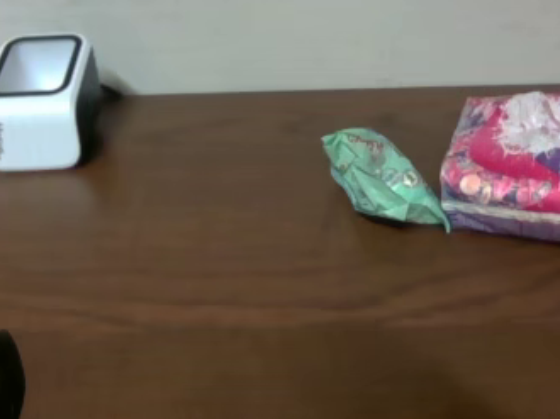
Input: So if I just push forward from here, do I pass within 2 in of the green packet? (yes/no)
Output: no
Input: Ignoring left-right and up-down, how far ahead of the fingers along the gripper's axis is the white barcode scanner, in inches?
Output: 14.3 in
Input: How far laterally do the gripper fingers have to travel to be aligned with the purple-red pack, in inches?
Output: right by 6.4 in
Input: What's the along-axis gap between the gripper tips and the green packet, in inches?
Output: 11.4 in
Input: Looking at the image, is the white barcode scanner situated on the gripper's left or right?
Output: left
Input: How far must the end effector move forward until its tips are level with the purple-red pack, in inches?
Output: 10.1 in
